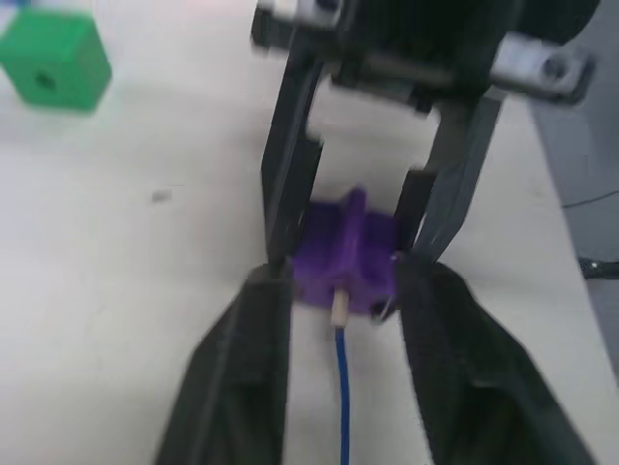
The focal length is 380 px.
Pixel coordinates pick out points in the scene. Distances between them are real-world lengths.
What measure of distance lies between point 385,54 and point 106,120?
13.3 cm

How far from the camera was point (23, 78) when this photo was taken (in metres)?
0.154

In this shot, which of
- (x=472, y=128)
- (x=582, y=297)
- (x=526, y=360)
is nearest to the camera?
(x=526, y=360)

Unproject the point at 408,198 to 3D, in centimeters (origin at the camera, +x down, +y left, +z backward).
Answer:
(-1.0, -3.0, -11.4)

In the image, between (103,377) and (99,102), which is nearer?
(103,377)

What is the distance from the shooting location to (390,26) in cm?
8.7

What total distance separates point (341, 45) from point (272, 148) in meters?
0.034

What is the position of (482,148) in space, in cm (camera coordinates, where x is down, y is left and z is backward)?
(-2.3, -4.8, -10.5)

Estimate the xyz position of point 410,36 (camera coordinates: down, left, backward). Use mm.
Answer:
(-45, -23, -87)

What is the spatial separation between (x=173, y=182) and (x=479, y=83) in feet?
0.372

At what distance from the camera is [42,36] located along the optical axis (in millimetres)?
151

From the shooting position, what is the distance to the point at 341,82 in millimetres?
114

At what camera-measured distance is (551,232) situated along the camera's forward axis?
0.156 m

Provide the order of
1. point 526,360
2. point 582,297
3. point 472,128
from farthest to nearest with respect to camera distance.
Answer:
point 582,297 → point 472,128 → point 526,360

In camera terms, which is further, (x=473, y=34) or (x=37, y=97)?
(x=37, y=97)

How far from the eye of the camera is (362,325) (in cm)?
12.2

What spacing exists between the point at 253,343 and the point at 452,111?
0.086 m

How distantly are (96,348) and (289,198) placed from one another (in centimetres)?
7.4

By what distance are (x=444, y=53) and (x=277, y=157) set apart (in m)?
0.050

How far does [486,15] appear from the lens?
3.27 inches

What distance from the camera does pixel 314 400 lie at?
0.351 ft

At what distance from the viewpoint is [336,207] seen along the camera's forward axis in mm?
120

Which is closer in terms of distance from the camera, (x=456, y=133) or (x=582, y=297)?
(x=456, y=133)
